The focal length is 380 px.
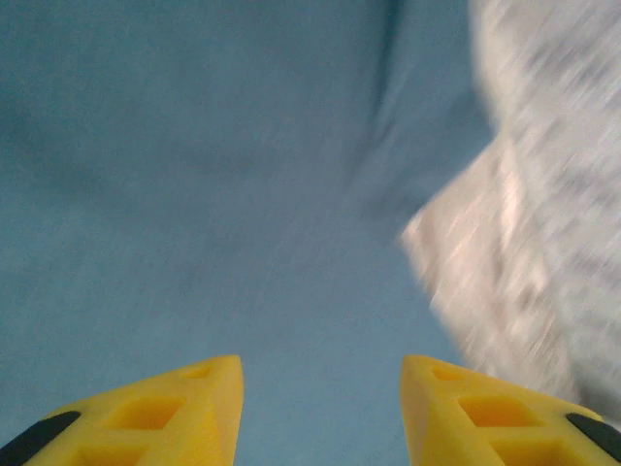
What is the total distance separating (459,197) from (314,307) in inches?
5.28

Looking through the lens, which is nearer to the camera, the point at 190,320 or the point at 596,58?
the point at 190,320

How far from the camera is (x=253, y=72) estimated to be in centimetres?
17.7

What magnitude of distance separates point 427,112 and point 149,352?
0.213 metres

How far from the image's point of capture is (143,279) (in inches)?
7.31

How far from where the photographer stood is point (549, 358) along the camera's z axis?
0.473 metres

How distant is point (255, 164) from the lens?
0.194 m

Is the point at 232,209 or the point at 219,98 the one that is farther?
the point at 232,209

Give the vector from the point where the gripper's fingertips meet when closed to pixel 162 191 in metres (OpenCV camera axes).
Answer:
(-0.072, -0.054, 0.083)

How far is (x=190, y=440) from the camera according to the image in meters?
0.060

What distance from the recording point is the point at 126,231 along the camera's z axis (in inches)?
6.86

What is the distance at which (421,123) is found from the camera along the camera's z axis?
0.238 metres

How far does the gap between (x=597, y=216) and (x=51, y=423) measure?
1.283 ft

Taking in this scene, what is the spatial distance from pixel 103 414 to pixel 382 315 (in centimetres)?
23.9

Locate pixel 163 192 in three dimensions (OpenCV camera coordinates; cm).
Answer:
(-7.0, -1.9, 17.6)

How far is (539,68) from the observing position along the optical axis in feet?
0.858

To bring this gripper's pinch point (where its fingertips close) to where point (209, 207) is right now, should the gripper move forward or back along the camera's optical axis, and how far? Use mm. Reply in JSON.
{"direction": "forward", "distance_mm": 97}

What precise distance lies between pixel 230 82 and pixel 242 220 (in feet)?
0.224

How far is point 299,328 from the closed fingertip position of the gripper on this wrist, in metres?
0.157

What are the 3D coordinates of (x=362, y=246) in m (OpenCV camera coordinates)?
(0.031, 0.008, 0.249)

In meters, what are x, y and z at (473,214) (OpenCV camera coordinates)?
(0.123, -0.015, 0.295)

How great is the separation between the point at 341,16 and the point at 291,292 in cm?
15.4

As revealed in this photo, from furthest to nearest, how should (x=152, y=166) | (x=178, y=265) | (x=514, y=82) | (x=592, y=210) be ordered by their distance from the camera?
1. (x=592, y=210)
2. (x=514, y=82)
3. (x=178, y=265)
4. (x=152, y=166)

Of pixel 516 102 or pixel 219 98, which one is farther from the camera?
pixel 516 102

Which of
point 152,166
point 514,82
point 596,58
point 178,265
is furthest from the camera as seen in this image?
point 514,82

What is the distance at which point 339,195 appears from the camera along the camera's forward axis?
0.741ft

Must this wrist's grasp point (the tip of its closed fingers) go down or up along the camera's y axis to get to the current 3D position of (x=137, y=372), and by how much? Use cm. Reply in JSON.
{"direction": "down", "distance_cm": 3.9}
